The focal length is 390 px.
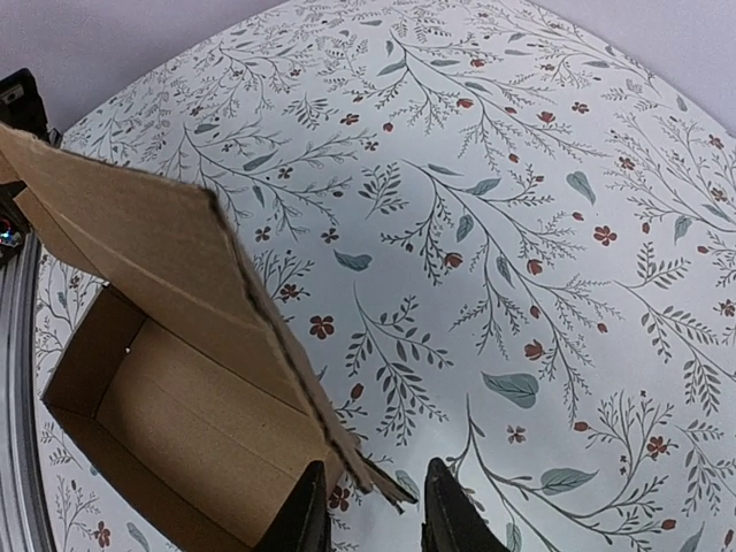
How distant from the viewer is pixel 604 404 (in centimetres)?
18.6

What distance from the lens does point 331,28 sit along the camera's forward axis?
45.2 cm

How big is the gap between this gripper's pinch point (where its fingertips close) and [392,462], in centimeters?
11.5

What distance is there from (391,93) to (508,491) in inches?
13.34

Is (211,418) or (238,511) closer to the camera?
(238,511)

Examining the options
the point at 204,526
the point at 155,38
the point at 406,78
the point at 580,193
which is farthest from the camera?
the point at 155,38

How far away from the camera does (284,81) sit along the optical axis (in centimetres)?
39.8

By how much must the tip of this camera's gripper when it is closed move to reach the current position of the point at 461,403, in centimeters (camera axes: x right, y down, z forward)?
(5.0, 1.9, 11.2)

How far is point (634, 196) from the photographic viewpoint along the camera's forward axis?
0.806 ft

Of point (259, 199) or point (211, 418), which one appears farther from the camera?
point (259, 199)

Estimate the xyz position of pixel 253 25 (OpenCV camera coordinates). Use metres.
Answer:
(-0.183, -0.391, 0.516)

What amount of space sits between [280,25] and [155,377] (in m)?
0.506

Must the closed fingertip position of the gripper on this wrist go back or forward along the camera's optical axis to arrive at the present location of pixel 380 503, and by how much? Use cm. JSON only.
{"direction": "forward", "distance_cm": 9.2}

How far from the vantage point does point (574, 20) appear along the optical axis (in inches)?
14.83

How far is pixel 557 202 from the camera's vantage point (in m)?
0.256

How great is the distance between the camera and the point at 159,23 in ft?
1.655

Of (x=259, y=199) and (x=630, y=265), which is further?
(x=259, y=199)

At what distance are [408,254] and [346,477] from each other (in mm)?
144

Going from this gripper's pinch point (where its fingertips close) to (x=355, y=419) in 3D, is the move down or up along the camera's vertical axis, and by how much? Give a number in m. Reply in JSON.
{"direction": "down", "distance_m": 0.029}

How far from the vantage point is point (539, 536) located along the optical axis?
160 millimetres

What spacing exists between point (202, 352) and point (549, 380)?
210 millimetres

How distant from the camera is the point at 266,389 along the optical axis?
0.210m

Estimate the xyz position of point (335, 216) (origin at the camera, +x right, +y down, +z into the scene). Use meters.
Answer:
(-0.025, -0.042, 0.285)

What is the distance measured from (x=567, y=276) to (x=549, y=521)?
0.147m

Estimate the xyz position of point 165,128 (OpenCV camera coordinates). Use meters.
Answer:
(-0.247, -0.176, 0.408)

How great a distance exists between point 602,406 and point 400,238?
16.7cm

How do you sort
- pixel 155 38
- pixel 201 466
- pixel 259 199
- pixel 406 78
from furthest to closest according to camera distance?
pixel 155 38 → pixel 406 78 → pixel 259 199 → pixel 201 466
